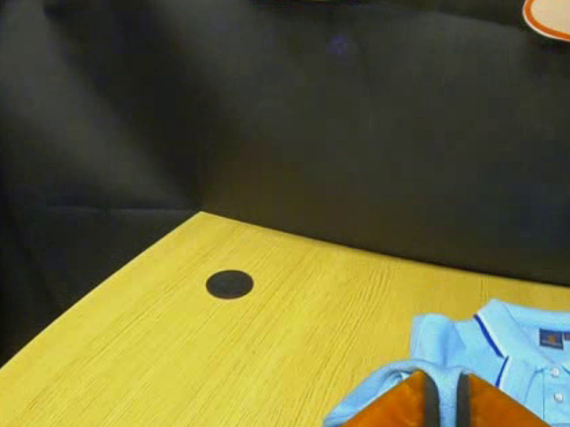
Under 10 in from the camera, the wooden table @ 159,383?
Answer: No.
Under 40 in from the camera, the point at 481,302?
Answer: Yes.
Under 10 in from the camera, the point at 554,226?
Answer: No.
Under 10 in from the camera, the point at 116,260?
Answer: No.
Under 9 in from the camera, the point at 289,49?
Answer: No.
Under 19 in from the camera, the point at 495,357?
Answer: Yes.
For the point at 229,224 and the point at 415,275, whose distance to the camera is larger? Tell me briefly.
Answer: the point at 229,224
